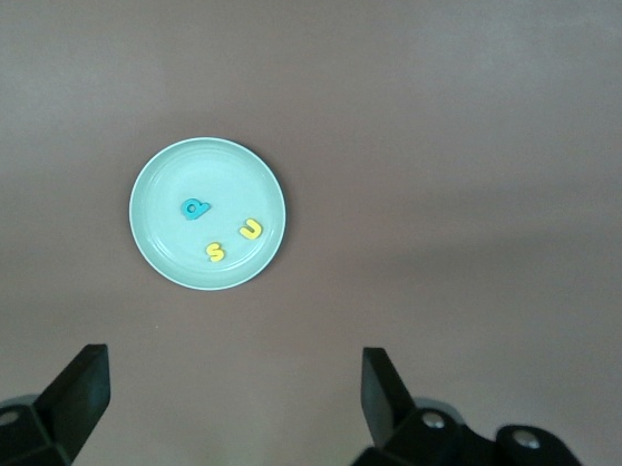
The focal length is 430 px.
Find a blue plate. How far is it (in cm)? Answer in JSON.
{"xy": [206, 204], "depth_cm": 56.3}
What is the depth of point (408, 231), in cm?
57.5
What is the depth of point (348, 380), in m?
0.617
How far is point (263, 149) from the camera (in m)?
0.558
